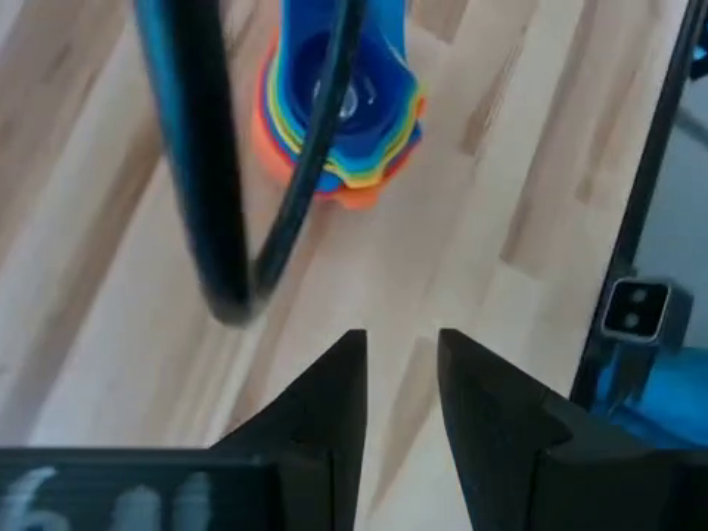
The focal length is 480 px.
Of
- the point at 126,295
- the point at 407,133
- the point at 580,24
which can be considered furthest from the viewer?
the point at 580,24

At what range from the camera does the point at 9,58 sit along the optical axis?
0.242 m

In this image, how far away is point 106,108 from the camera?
0.256 m

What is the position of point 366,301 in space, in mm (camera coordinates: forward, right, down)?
(299, 8, 23)

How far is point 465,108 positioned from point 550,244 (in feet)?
0.380

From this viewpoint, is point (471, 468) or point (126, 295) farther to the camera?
point (126, 295)

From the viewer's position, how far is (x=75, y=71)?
0.825 feet

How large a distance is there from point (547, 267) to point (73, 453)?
1.144 feet

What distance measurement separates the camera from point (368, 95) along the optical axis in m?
0.230

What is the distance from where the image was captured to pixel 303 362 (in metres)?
0.286

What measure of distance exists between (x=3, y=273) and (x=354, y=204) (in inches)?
7.01

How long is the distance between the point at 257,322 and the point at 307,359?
3.8 cm

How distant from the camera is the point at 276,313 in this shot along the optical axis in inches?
11.07

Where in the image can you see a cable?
[208,162]

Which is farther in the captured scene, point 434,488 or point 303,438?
point 434,488

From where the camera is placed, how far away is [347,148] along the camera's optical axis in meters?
0.222

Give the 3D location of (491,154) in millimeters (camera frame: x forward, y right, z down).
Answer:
(332, 96, -78)

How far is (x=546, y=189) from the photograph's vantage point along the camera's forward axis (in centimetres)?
34.6
